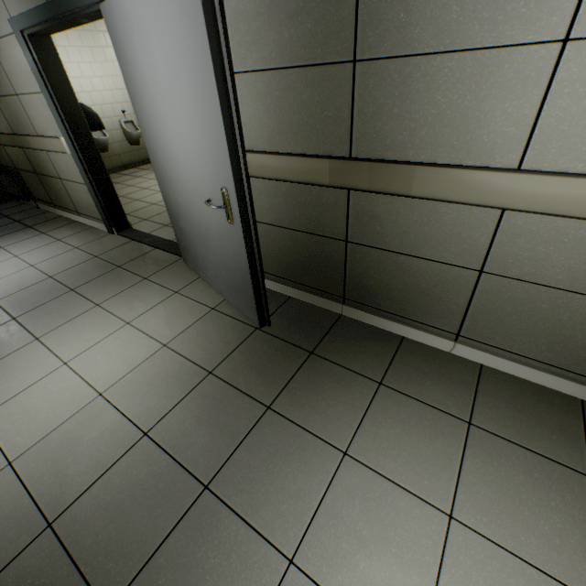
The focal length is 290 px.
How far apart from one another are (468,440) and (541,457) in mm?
323

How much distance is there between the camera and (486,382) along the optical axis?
5.89 feet

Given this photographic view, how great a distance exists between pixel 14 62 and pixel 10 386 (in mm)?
3547

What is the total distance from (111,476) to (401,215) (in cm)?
210

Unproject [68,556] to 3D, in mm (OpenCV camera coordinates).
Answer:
(-959, 1123, 1250)

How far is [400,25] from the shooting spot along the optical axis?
128 centimetres

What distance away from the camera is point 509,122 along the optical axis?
125cm

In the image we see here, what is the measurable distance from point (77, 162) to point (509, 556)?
16.1 feet

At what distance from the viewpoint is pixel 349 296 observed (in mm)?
2264

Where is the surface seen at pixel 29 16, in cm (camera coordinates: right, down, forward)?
(-232, -244, 259)

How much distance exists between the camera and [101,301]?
2754 mm

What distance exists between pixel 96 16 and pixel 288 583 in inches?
152

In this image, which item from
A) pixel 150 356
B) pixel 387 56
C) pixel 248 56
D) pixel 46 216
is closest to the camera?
pixel 387 56

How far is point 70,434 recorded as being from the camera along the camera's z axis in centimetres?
170

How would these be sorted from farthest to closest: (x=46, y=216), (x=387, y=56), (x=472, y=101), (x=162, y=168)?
(x=46, y=216) → (x=162, y=168) → (x=387, y=56) → (x=472, y=101)

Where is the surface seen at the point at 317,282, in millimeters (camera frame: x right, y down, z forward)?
(197, -85, 2379)

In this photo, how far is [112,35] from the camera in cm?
204

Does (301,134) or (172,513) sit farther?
(301,134)

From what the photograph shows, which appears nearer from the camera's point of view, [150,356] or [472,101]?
[472,101]

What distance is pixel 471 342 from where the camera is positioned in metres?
1.89

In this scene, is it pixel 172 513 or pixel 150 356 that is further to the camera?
pixel 150 356

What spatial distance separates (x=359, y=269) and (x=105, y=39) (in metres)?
7.95

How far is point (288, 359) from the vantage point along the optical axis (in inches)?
80.4
